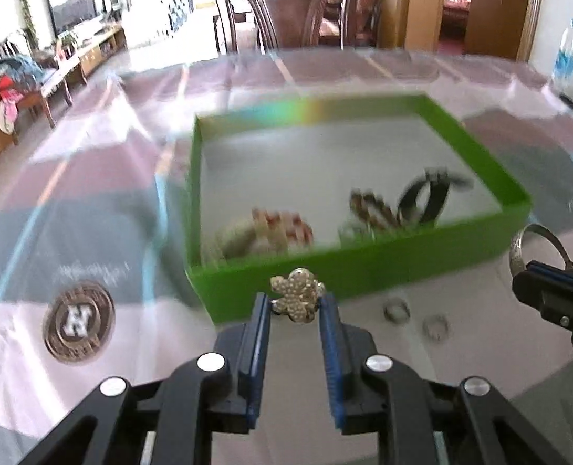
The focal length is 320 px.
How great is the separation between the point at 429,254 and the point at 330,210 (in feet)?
0.386

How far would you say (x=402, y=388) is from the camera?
0.228ft

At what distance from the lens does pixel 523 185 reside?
33.8 cm

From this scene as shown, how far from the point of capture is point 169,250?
0.290 metres

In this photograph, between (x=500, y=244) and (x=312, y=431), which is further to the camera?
(x=500, y=244)

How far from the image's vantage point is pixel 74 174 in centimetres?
38.7

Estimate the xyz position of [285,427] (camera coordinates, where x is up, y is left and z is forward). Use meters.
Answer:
(-0.129, 0.001, 0.186)

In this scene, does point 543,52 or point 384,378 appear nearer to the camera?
point 384,378

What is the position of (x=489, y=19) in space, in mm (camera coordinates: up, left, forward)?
(2037, -1954, 2136)

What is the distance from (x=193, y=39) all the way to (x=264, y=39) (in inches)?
139.56

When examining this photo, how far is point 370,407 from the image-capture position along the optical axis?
7.0 cm

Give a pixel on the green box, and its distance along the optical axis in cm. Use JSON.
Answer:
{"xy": [361, 273], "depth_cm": 22.0}

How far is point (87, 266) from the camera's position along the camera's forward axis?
28.0cm

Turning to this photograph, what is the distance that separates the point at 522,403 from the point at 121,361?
0.315m

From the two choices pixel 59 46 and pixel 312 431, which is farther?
pixel 59 46

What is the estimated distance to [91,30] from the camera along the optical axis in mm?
3143

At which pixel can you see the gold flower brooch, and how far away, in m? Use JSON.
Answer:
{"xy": [297, 294], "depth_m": 0.124}

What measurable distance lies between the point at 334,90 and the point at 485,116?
26.6cm

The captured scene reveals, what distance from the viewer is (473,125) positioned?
413 millimetres
